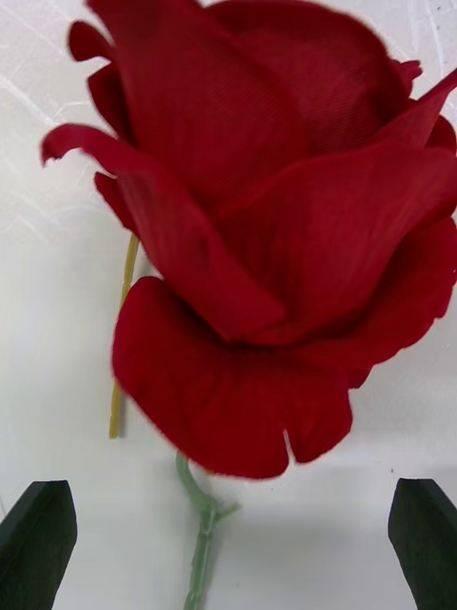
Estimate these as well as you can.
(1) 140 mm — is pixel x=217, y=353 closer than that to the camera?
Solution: Yes.
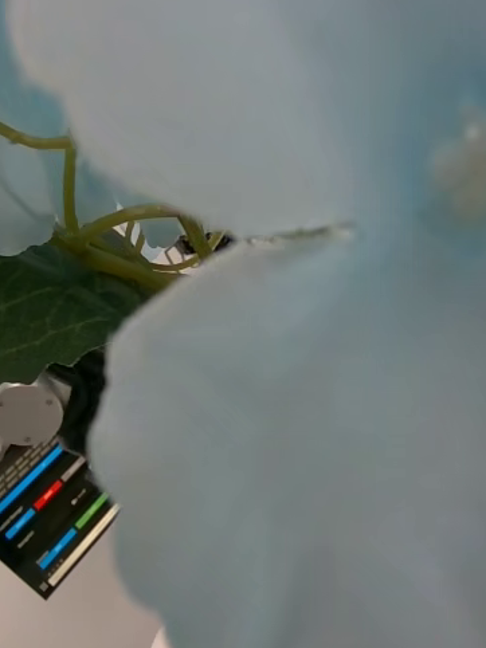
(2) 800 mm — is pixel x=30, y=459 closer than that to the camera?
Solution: No.
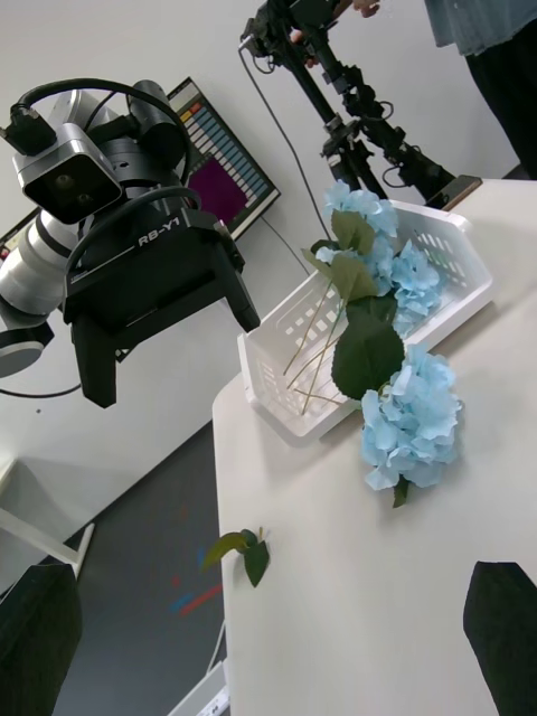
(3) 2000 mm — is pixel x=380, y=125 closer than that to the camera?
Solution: Yes.
